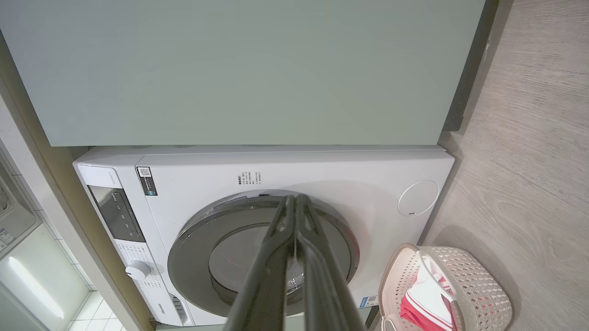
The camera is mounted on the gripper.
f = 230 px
Estimate how far from the lens the surface at (91, 165) is. Answer: 0.447m
Measure the surface at (527, 151) to the surface at (403, 124), straight line. Answer: 0.233m
What's the depth to the surface at (527, 151)? Answer: 0.415m
